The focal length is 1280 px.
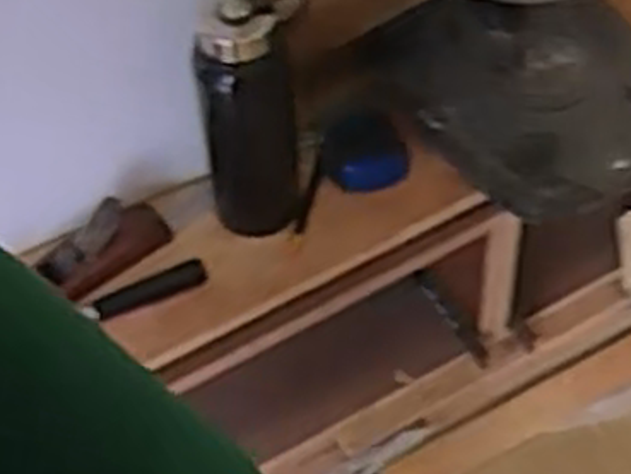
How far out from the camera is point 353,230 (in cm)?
121.7

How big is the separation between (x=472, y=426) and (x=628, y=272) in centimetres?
27.7

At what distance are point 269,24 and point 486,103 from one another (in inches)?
11.89

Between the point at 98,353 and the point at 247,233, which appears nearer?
the point at 98,353

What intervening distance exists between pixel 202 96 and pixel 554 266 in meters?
0.569

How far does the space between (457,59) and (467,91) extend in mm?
36

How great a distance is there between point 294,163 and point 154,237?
150 millimetres

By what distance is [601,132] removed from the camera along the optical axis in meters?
1.227

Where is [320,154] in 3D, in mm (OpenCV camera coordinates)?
(5, -78, 1211)

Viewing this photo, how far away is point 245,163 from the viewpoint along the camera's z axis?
1206 mm

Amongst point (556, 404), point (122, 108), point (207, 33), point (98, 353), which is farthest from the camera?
point (556, 404)

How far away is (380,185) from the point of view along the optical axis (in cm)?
123.9

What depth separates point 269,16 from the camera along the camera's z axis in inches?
40.52

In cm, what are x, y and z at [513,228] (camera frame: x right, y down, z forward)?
(23.5, -1.0, 151.2)

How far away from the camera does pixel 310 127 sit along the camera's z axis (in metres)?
1.290

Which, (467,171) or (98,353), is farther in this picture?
(467,171)

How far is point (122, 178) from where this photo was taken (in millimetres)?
1189

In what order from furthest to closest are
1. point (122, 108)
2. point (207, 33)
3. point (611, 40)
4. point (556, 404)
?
1. point (556, 404)
2. point (611, 40)
3. point (122, 108)
4. point (207, 33)

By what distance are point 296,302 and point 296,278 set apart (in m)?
0.026

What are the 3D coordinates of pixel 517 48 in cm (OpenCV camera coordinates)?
(19.8, -18.5, 124.9)

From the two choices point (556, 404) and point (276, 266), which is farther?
point (556, 404)

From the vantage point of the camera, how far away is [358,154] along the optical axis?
123.1 centimetres

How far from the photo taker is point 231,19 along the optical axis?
103.8 cm
